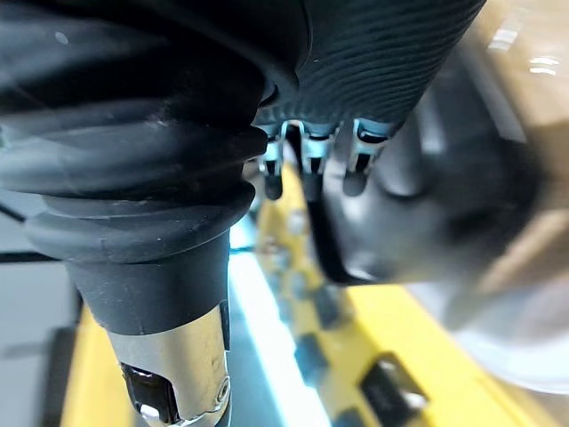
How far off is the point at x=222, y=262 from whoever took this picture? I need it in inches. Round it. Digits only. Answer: 3
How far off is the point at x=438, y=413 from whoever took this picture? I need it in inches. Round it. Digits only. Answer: 18
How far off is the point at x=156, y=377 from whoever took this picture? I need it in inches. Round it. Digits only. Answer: 3
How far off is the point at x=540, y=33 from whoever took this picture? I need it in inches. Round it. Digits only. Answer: 5
